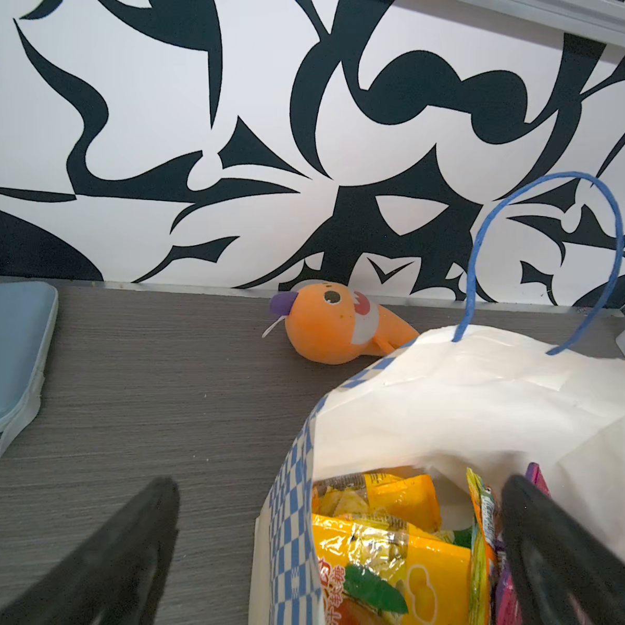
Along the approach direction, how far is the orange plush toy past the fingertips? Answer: 30.6 centimetres
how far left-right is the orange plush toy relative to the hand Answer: Right by 0.8 centimetres
